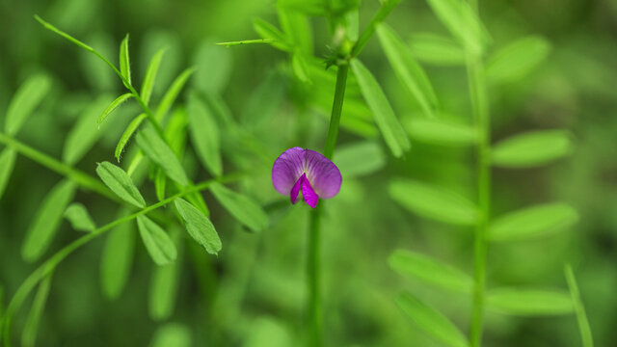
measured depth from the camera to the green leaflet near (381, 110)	8.2 inches
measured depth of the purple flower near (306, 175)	8.0 inches
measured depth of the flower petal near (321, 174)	7.9 inches
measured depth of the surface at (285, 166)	7.9 inches
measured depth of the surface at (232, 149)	10.8 inches
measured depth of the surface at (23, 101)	10.4 inches
